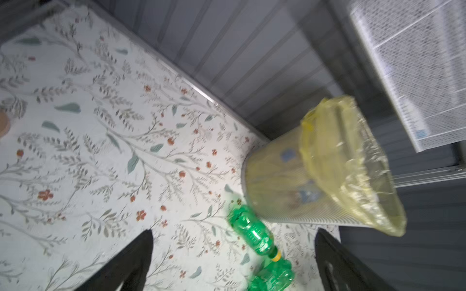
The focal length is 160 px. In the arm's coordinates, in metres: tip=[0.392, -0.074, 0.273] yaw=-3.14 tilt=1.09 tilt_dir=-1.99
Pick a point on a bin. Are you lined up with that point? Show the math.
Bin: at (318, 177)
Where the gripper would land, going straight down: (136, 237)
Gap right in the picture ≈ 0.221 m
Gap up in the picture ≈ 0.085 m
Picture right, in the arm's axes = (cos(yaw), sin(yaw)) = (cos(-3.14), sin(-3.14)) = (-1.000, -0.002)
Picture up, in the arm's axes = (-sin(yaw), cos(yaw)) = (0.002, -1.000)
Move = gap right × picture right + gap up × picture up = 0.221 × (-1.000, -0.002) + 0.085 × (0.002, -1.000) = (-0.221, -0.085) m
Goal = tip + move = (0.392, -0.074) + (-0.221, -0.085) = (0.171, -0.159) m
Distance to move = √((-0.221)² + (-0.085)²) = 0.237 m
Lined up (within 0.02 m)? 0.237 ≥ 0.02, so no
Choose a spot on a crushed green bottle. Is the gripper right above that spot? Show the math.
Crushed green bottle: at (274, 278)
Where the gripper would land, going straight down: (136, 237)
Gap right in the picture ≈ 0.296 m
Gap up in the picture ≈ -0.081 m
Picture right, in the arm's axes = (cos(yaw), sin(yaw)) = (cos(-3.14), sin(-3.14)) = (-1.000, -0.002)
Picture up, in the arm's axes = (-sin(yaw), cos(yaw)) = (0.002, -1.000)
Move = gap right × picture right + gap up × picture up = 0.296 × (-1.000, -0.002) + (-0.081) × (0.002, -1.000) = (-0.296, 0.080) m
Goal = tip + move = (0.392, -0.074) + (-0.296, 0.080) = (0.096, 0.006) m
Distance to move = √((-0.296)² + 0.080²) = 0.307 m
Lined up (within 0.02 m)? 0.307 ≥ 0.02, so no
